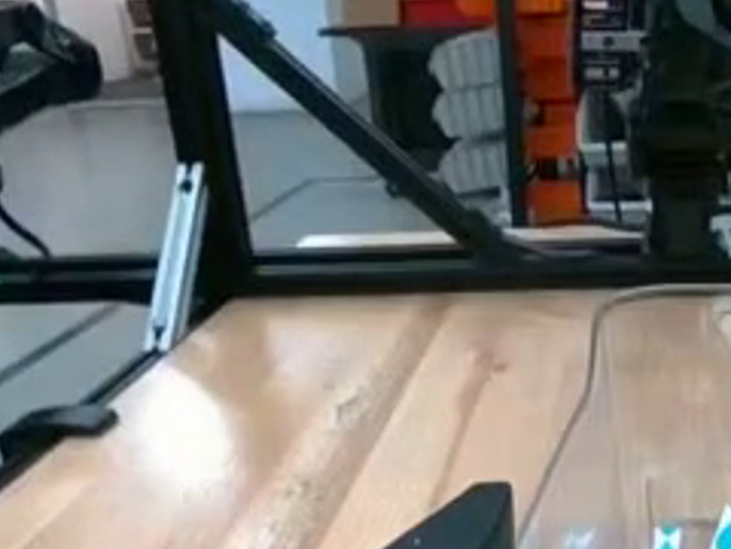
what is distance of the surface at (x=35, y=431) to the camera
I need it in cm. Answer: Around 60.6 cm.
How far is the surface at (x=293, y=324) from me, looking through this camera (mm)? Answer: Around 750 mm.
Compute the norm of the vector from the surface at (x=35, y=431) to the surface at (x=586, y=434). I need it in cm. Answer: Around 31.6 cm.
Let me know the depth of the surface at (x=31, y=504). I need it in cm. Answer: Around 52.7 cm.
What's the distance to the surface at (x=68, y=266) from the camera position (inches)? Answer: Around 35.5 in.
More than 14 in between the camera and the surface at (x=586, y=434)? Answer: Yes.
